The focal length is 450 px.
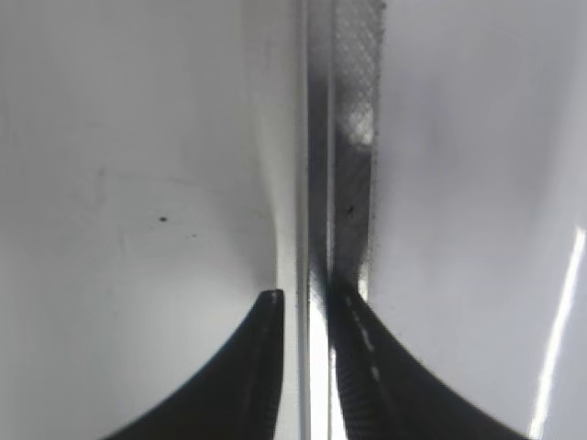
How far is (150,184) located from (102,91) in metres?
0.025

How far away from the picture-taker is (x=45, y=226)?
0.118 meters

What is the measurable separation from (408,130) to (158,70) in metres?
0.063

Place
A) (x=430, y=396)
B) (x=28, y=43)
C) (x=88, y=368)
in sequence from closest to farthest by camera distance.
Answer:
(x=430, y=396), (x=28, y=43), (x=88, y=368)

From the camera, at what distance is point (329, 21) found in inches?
4.06

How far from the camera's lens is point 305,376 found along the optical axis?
13.9 cm

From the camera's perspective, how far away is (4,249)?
0.120 metres

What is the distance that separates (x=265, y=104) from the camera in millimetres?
112

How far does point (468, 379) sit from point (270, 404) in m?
0.084

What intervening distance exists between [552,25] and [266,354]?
10.1 centimetres

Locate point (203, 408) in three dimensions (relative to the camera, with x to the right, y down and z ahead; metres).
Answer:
(-0.014, 0.031, 0.069)

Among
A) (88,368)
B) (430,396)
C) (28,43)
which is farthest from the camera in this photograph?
(88,368)

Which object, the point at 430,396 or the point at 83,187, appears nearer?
the point at 430,396

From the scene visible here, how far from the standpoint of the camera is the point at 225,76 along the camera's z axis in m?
0.109

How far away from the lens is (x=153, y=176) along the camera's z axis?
11.5cm

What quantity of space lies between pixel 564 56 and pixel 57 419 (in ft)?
0.576

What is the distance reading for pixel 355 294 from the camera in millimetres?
115

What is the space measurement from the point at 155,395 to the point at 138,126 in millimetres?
82

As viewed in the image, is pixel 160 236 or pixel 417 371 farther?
pixel 160 236

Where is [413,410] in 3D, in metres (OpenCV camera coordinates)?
(0.018, 0.031, 0.068)

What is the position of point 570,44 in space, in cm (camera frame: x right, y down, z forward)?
(6.7, -3.9, 11.0)

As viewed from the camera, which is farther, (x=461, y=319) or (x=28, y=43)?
(x=461, y=319)

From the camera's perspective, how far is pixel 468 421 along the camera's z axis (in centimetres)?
6.6
